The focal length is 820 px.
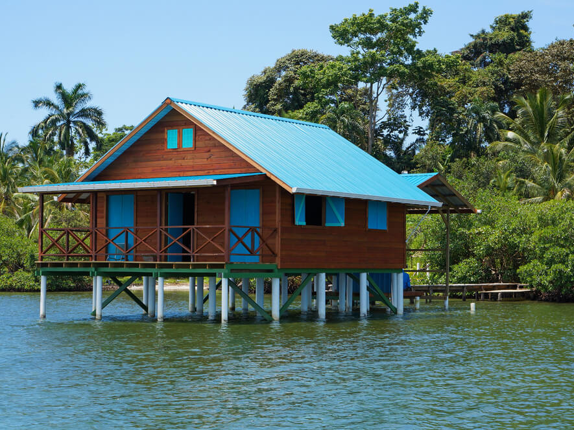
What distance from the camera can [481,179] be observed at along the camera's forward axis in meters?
53.8

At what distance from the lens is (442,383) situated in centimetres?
1520

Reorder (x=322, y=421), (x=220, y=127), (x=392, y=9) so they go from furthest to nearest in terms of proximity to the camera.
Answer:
(x=392, y=9), (x=220, y=127), (x=322, y=421)

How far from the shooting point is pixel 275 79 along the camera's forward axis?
216ft

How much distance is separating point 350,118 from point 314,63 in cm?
1075

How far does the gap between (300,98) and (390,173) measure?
111 feet

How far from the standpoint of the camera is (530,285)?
39018 mm

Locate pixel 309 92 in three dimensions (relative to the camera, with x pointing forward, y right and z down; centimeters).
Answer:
(6397, 172, -951)

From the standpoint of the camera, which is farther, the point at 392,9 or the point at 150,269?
the point at 392,9

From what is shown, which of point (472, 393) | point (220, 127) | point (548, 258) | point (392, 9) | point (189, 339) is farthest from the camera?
point (392, 9)

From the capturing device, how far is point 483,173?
53985 mm

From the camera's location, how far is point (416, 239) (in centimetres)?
4312

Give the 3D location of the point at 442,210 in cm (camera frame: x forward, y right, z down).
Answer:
(3427, 649, -18)

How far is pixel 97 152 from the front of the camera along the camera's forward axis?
67956mm

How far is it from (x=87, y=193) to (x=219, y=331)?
848 centimetres

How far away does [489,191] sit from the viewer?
41.4 metres

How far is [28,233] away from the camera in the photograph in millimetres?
51957

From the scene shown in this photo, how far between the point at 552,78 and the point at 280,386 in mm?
48374

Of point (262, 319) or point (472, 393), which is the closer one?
point (472, 393)

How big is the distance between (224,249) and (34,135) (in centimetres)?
4989

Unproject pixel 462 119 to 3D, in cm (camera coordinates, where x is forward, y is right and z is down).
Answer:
(6064, 1297, -706)

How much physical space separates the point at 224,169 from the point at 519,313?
42.3ft

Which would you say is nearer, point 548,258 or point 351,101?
point 548,258
